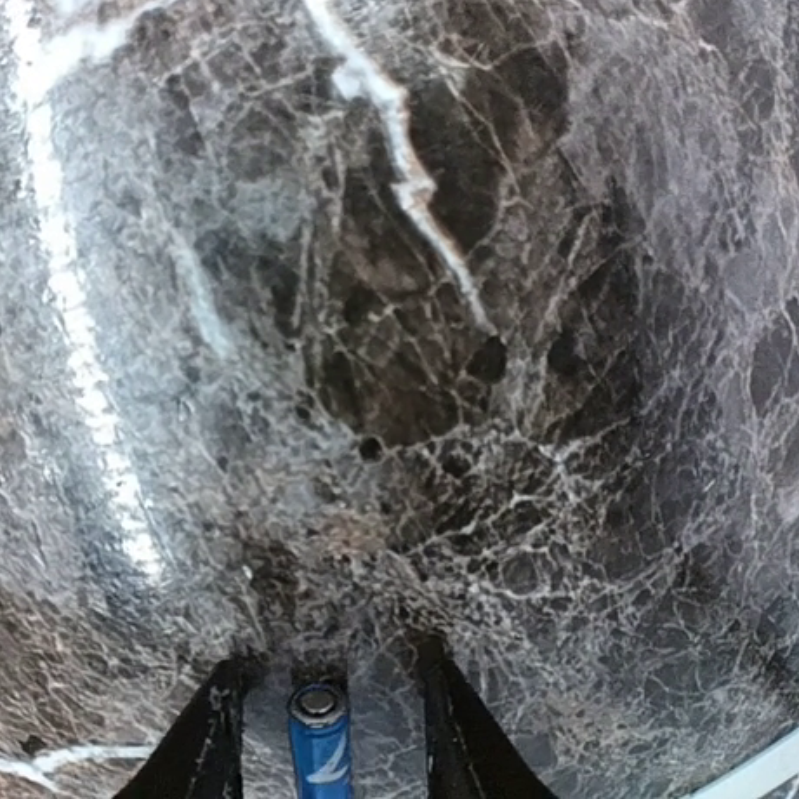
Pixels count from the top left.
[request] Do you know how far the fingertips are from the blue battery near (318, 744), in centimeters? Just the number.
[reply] 1.2
